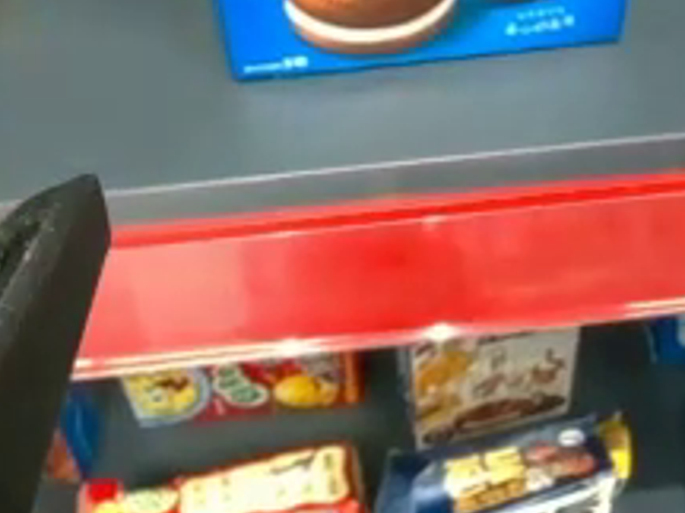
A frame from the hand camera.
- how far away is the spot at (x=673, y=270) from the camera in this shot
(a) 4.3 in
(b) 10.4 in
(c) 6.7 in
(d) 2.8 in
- (b)
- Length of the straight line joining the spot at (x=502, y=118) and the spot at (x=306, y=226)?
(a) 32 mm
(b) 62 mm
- (b)
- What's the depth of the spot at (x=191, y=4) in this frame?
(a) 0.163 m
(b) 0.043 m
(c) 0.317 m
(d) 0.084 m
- (c)
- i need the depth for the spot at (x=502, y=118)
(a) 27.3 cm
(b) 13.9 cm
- (a)
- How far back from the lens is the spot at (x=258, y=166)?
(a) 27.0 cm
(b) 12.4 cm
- (a)
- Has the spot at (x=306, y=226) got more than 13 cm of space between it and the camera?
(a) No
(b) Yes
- (b)
